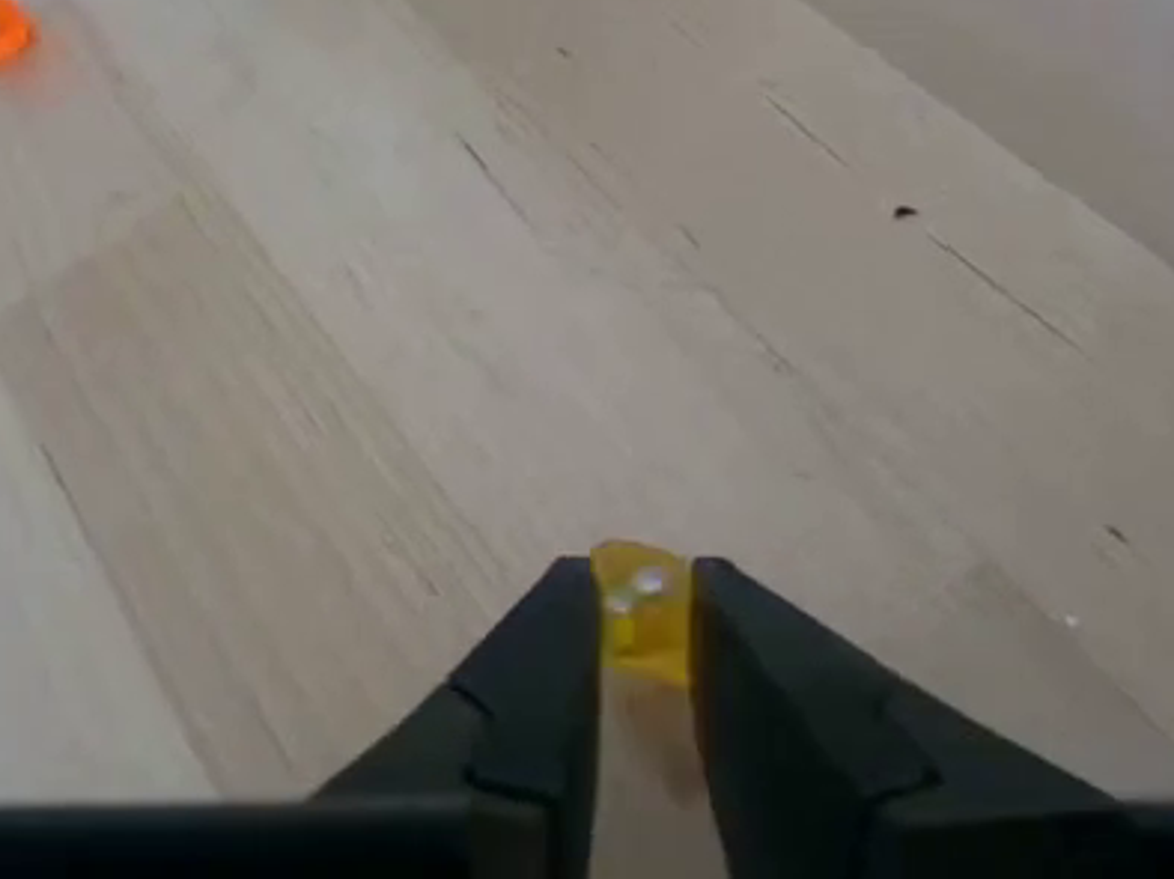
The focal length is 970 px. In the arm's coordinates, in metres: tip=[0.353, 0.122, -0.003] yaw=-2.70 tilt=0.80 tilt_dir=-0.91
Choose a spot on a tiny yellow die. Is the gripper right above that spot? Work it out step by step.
Tiny yellow die: pixel (636, 597)
Going straight down, the gripper lands at: (660, 606)
Error right in the picture ≈ -0.003 m
Error up in the picture ≈ 0.001 m
Picture right, in the arm's axes = (cos(yaw), sin(yaw)) = (cos(-2.70), sin(-2.70)) = (-0.904, -0.427)
Picture up, in the arm's axes = (-sin(yaw), cos(yaw)) = (0.427, -0.904)
Move = error right · picture right + error up · picture up = -0.003 · (-0.904, -0.427) + 0.001 · (0.427, -0.904) = (0.003, 0.000) m
Target = tip + move = (0.353, 0.122) + (0.003, 0.000) = (0.356, 0.122) m
Distance to move = √(0.003² + 0.000²) = 0.003 m
Lined up (within 0.02 m)? 0.003 < 0.02, so yes
